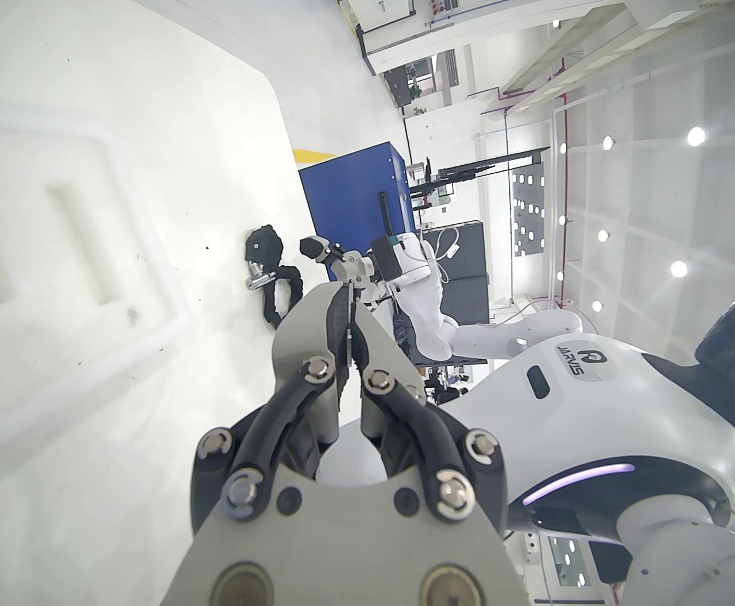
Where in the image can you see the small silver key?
(348, 338)

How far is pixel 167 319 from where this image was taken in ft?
0.859

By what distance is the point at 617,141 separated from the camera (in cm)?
430.8

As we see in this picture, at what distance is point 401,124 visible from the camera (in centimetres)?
625.6

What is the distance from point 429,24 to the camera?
3.935 metres

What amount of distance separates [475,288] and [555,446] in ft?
12.211

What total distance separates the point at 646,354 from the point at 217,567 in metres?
0.552

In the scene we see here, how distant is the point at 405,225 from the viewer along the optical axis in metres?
0.890

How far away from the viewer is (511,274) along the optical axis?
252.67 inches

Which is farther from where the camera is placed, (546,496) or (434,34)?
(434,34)

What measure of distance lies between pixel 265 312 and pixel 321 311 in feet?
1.230

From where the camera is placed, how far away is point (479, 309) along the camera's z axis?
3794mm

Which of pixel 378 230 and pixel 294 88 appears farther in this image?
pixel 294 88

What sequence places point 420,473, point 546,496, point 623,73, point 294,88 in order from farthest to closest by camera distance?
point 623,73 → point 294,88 → point 546,496 → point 420,473

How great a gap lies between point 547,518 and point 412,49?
6.037m

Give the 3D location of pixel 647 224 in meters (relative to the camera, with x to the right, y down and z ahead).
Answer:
(4.667, -1.309, 3.978)

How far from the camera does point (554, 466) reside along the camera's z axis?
328mm

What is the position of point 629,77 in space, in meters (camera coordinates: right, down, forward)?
(4.416, -3.663, 3.787)
